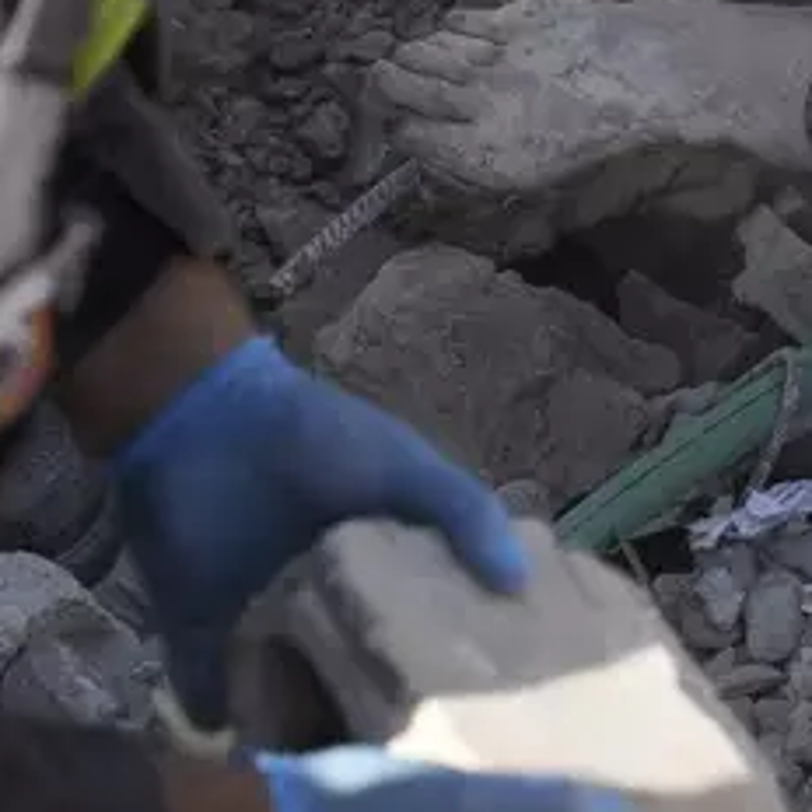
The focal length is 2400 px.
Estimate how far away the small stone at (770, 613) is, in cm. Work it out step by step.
Opposite edges: (775, 572), (775, 665)
Real size: about 11.3 cm
Apparent size = 665 - 572 = 93 px
Depth = focal length * real size / apparent size = 2400 * 11.3 / 93 = 291.6 cm
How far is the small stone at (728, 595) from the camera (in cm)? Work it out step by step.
Opposite edges: (725, 548), (724, 632)
Real size: about 10.5 cm
Apparent size = sqrt((725 - 724)^2 + (632 - 548)^2) = 84 px
Depth = focal length * real size / apparent size = 2400 * 10.5 / 84 = 300.0 cm
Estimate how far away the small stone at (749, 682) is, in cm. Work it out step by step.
Opposite edges: (717, 688), (782, 673)
Real size: about 8.0 cm
Apparent size = sqrt((782 - 717)^2 + (688 - 673)^2) = 67 px
Depth = focal length * real size / apparent size = 2400 * 8.0 / 67 = 286.6 cm
